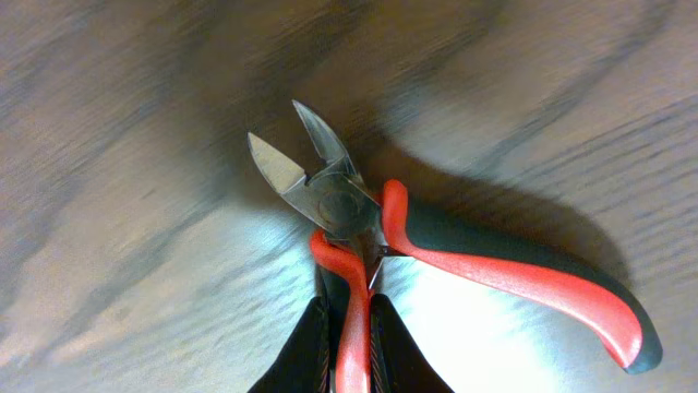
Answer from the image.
lens-to-point at x=378, y=189 distance ... 0.082 meters
the point at x=378, y=189–the point at x=545, y=266 distance ... 0.044 meters
farther from camera (the point at x=161, y=332 vs the point at x=522, y=199) ... the point at x=161, y=332
farther from viewpoint the point at x=351, y=100 vs the point at x=81, y=299 ... the point at x=81, y=299
